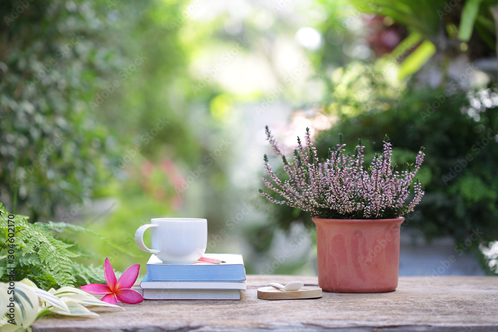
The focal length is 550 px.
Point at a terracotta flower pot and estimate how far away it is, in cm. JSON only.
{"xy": [358, 254], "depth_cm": 90.1}
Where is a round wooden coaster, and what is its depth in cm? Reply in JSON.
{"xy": [289, 294], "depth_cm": 88.0}
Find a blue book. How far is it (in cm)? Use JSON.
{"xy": [198, 270], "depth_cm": 86.1}
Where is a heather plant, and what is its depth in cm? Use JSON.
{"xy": [343, 182], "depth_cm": 89.2}
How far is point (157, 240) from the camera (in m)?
0.874
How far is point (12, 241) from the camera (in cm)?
83.0
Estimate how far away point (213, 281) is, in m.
0.862
